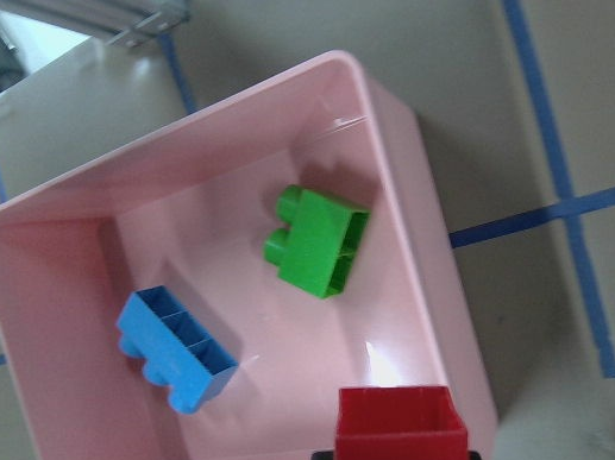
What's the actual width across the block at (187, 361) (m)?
About 0.059 m
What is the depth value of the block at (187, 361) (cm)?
About 41.7 cm
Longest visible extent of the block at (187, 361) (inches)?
About 3.9 in
